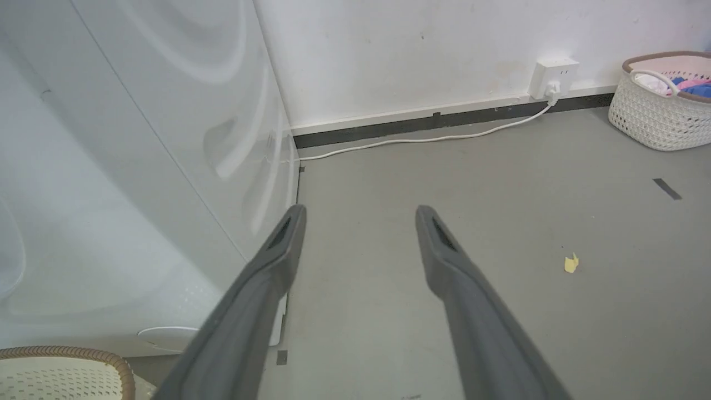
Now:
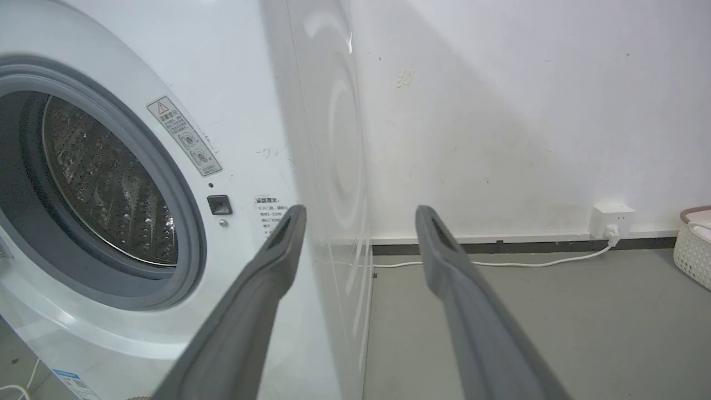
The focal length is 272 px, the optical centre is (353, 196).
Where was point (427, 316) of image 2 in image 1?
[361, 203]
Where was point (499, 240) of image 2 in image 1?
[436, 112]
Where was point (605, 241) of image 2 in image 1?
[544, 102]
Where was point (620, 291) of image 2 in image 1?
[555, 152]
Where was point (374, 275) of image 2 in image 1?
[301, 169]
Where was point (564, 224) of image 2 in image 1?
[504, 87]
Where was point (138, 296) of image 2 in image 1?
out of view
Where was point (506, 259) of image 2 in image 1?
[444, 133]
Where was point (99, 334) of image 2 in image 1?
out of view
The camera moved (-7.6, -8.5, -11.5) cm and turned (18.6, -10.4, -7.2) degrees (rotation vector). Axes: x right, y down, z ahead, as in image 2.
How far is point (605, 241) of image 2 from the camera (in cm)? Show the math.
Match in image 1: (544, 102)
Lens distortion: too large to triangulate
Depth ~ 77.5 cm
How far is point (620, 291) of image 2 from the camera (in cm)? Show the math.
Match in image 1: (555, 152)
Lens distortion: too large to triangulate
Depth ~ 66.4 cm
